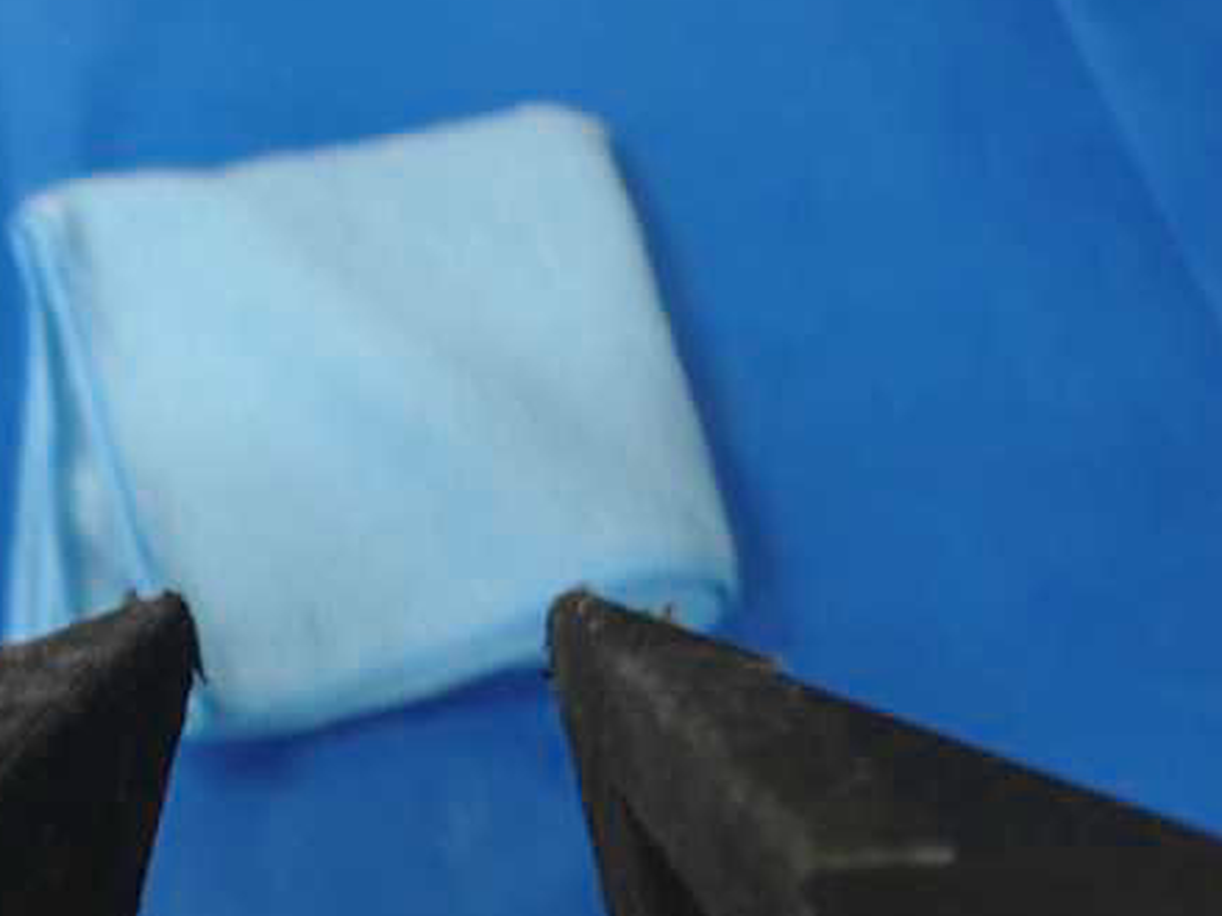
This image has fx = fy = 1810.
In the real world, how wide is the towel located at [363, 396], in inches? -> 6.0 in.
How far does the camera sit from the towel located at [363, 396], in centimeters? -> 39.9 cm.
